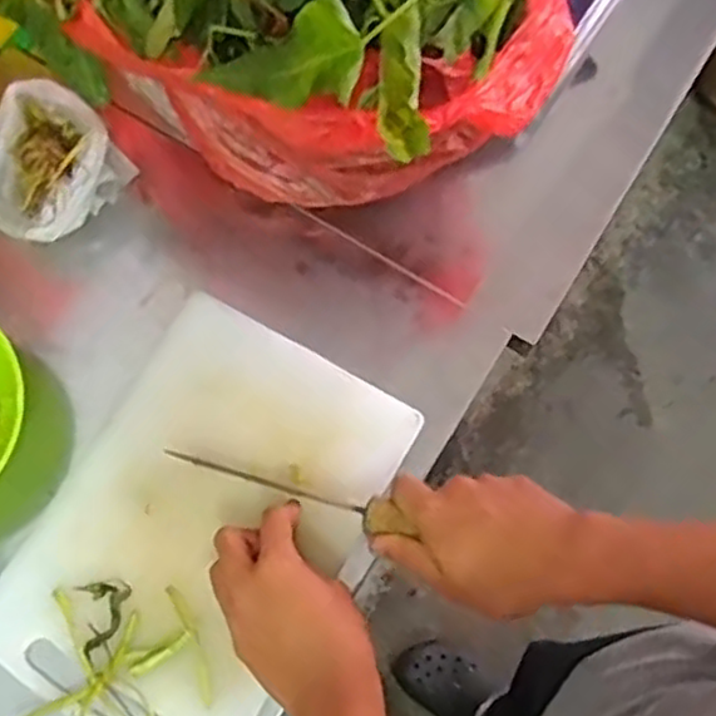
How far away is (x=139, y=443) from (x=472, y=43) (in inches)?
13.82

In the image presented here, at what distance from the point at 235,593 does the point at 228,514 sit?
0.257 ft

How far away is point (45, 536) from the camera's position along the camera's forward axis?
0.589 meters

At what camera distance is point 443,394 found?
66.1 cm

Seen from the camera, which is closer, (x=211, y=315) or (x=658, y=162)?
(x=211, y=315)

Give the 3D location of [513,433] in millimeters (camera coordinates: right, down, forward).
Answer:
(262, 129, 1403)

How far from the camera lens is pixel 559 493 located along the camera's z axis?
1.404 m

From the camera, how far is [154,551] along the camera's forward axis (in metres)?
0.580

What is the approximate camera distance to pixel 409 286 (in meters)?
0.650

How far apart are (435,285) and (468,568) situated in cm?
23.8

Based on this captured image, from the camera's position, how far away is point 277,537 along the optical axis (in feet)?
1.716

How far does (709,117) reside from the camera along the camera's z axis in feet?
5.010

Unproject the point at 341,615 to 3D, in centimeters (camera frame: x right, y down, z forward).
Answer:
(-1.0, 16.0, 50.9)

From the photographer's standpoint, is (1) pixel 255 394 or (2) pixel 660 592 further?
(1) pixel 255 394

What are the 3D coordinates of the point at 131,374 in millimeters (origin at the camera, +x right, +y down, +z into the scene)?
(-171, 13, 615)

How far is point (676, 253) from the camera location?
1.482 meters

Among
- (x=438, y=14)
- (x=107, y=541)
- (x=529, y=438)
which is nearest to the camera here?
(x=438, y=14)

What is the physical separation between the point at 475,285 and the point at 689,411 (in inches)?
35.26

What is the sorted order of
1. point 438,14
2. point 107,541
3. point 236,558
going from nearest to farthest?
point 438,14 → point 236,558 → point 107,541

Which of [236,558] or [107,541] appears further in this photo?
[107,541]

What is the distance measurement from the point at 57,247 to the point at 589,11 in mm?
484

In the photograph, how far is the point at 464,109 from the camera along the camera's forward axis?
46.4 centimetres

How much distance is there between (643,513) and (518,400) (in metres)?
0.285
